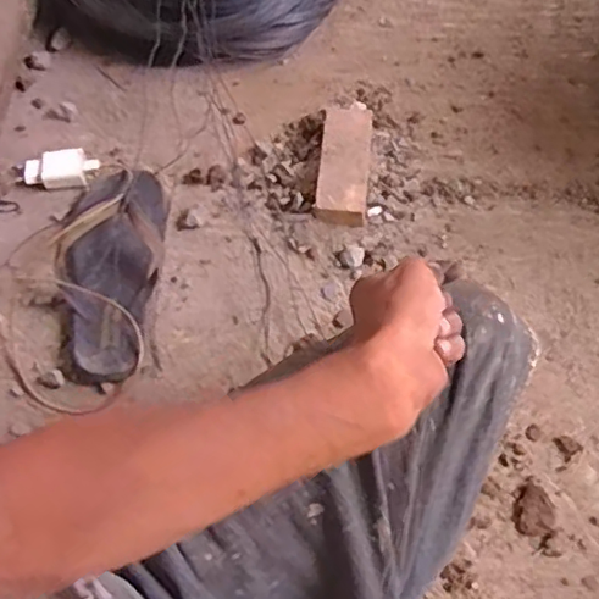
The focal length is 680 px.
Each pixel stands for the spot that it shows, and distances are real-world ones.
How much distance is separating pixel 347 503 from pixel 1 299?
446 mm

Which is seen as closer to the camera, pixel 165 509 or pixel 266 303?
pixel 165 509

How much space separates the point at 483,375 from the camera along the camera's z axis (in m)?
0.471

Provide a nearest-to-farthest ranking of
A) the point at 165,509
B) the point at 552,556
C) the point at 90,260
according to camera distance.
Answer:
the point at 165,509 → the point at 552,556 → the point at 90,260

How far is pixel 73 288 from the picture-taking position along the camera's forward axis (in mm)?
711

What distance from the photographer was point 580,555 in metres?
0.616

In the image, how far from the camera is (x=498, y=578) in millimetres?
617

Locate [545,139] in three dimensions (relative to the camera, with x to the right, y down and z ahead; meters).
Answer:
(0.301, -0.194, 0.792)

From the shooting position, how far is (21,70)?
835mm

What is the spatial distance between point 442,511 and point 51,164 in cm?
55.1

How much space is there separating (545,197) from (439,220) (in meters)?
0.132

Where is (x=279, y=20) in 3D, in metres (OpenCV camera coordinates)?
(-0.019, -0.331, 0.814)

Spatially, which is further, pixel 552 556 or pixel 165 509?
pixel 552 556

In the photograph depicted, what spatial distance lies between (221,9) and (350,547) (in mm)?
600

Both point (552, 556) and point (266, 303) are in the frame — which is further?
point (266, 303)

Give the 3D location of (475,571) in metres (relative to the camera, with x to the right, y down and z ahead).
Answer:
(0.164, 0.250, 0.619)

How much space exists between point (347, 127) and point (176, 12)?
0.753 feet

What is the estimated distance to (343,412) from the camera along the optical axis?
1.164ft

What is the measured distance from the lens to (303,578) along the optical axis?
1.518 ft

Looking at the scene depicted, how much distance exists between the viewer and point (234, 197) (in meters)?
0.781

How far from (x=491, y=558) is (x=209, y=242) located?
430 millimetres

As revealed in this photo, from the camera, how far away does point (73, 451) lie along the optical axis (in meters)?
0.346

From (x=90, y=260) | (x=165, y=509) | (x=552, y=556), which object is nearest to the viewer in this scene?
(x=165, y=509)
